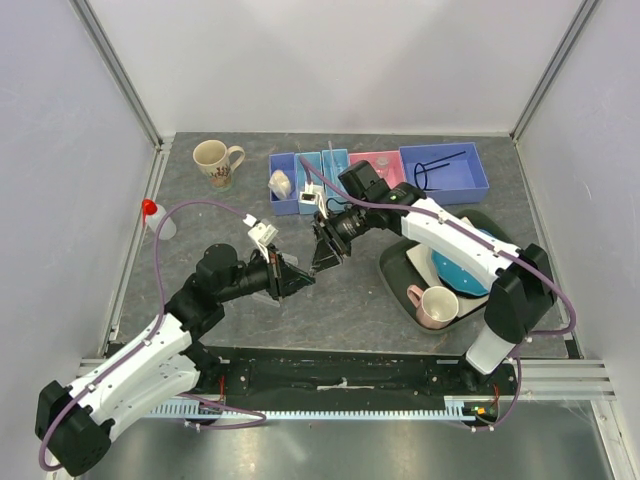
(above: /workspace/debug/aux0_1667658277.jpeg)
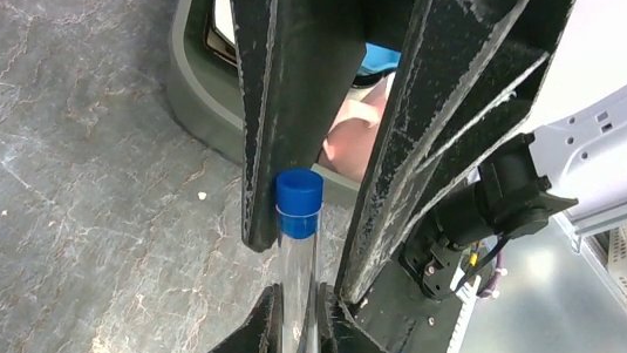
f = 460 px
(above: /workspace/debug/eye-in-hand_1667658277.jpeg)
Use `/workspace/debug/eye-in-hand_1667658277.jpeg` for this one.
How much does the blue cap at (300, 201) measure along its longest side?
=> The maximum extent of the blue cap at (300, 201) is roughly 1.9 centimetres.
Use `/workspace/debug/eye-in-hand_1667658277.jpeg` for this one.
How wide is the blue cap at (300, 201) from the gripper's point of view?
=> In reality, the blue cap at (300, 201) is 1.2 centimetres wide.
